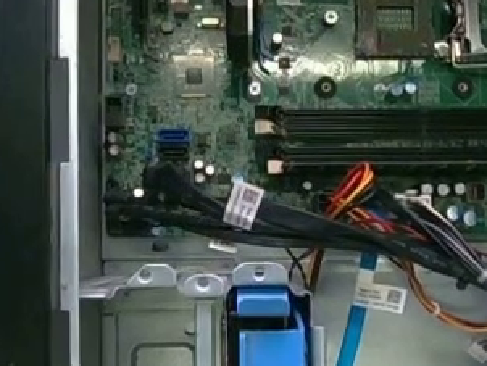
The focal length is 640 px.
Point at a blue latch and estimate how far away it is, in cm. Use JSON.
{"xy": [273, 355], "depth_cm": 20.4}
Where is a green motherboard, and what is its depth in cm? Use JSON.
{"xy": [278, 16], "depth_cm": 34.8}
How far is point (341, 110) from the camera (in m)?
0.34
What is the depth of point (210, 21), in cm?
34.4
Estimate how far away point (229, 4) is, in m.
0.28
